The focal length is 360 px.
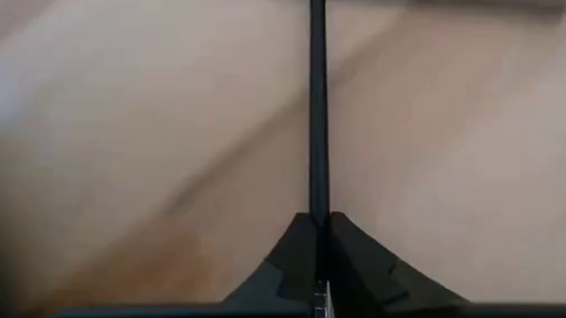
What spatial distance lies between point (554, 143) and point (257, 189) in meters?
0.092

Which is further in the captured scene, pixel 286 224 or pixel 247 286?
pixel 286 224

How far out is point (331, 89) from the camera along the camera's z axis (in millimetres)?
116

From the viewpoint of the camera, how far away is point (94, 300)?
0.104 m

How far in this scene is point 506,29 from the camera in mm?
118

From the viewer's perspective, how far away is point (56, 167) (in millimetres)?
115

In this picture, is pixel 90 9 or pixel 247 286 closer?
pixel 247 286

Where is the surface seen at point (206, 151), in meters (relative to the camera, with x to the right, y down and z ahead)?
(-0.024, -0.002, 0.114)

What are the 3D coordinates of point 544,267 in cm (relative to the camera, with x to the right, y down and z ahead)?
(7.5, 3.1, 10.1)

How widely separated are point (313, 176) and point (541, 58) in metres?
0.084

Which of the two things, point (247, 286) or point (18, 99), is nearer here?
point (247, 286)

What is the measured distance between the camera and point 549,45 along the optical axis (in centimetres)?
11.6

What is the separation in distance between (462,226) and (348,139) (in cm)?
4.2

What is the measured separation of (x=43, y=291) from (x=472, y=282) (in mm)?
125

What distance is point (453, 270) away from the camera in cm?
10.2

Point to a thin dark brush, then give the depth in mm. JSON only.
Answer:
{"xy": [317, 101], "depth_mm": 113}

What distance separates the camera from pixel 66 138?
11.7cm

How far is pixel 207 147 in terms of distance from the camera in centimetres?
11.4
